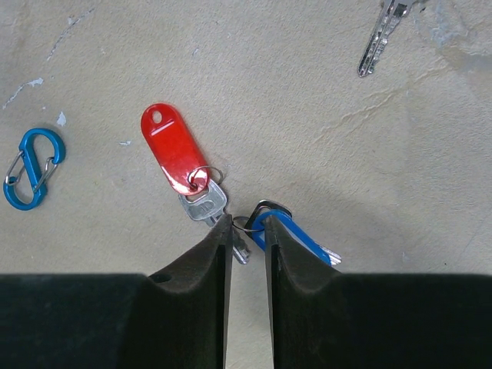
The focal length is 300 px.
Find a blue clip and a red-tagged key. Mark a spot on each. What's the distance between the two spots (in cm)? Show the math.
Blue clip: pixel (38, 178), depth ≈ 16.5 cm
Red-tagged key: pixel (178, 155), depth ≈ 15.1 cm
Difference in the image plane ≈ 8.2 cm
Depth difference = 16.5 − 15.1 = 1.4 cm
Total distance = √(difference in the image plane² + depth difference²) = √(8.2² + 1.4²) = 8.3 cm
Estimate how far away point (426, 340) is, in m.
0.029
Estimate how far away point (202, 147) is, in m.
0.152
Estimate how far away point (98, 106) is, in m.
0.153
